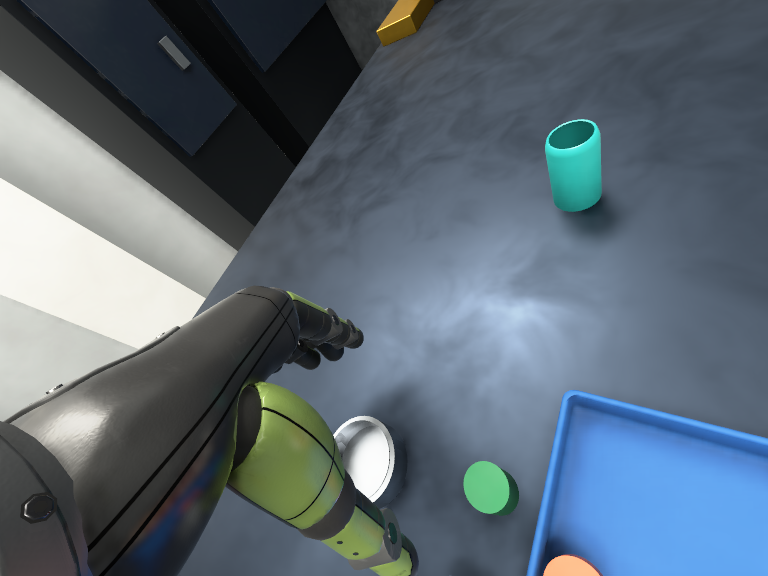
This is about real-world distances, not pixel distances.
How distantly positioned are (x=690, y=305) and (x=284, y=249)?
15.34 inches

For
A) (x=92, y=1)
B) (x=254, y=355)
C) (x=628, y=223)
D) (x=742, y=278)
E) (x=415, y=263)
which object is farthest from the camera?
(x=92, y=1)

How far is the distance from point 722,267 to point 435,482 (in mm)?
202

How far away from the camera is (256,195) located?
156.7cm

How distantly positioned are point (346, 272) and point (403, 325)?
10.1cm

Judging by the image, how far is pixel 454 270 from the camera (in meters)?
0.273

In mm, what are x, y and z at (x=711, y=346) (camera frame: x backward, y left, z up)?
(-167, -166, -30)

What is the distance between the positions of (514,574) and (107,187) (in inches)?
79.58

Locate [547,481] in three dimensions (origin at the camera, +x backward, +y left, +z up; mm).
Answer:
(-152, -75, -89)

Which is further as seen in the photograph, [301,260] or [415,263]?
[301,260]

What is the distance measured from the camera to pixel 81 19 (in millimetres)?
1024

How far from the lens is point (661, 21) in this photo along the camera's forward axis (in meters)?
0.311

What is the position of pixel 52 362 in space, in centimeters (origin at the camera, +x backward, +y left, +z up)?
(-145.0, 145.5, -32.7)

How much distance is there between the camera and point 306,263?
1.263ft

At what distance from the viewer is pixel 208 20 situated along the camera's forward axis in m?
1.345

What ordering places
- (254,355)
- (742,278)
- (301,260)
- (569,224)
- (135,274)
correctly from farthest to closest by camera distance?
(135,274), (301,260), (569,224), (742,278), (254,355)

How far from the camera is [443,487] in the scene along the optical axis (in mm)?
192

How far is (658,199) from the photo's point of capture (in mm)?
221

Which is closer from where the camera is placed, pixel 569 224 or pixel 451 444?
pixel 451 444

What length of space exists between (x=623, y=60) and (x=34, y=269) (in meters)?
1.715

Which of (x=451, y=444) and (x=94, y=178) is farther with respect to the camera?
(x=94, y=178)

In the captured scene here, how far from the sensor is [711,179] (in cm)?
21.1

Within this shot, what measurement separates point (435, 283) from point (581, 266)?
10.5 cm
